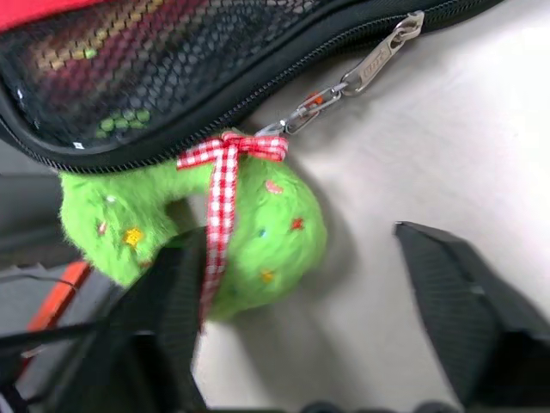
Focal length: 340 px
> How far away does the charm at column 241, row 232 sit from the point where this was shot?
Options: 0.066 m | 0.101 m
0.101 m
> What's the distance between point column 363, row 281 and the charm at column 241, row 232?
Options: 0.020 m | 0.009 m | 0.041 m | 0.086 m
0.041 m
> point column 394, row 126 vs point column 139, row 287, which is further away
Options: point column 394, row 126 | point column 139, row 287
point column 394, row 126
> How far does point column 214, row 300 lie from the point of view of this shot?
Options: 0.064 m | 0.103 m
0.103 m
